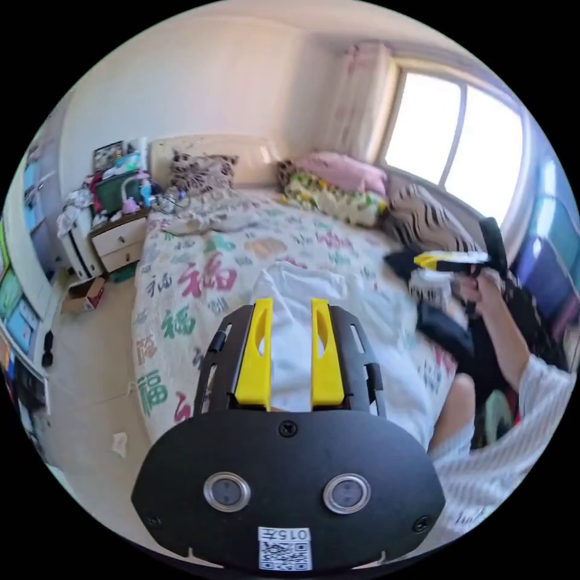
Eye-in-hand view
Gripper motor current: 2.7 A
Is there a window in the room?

Yes, there is a bright window on the right.

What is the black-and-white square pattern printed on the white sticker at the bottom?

A QR code

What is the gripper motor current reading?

2.7 A

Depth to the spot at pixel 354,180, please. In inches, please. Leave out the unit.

45.5

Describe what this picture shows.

A gripper with yellow jaws is held over white fabric on a bed with a colourful character-print cover, while a person in a striped top sits to the right near a bright window.

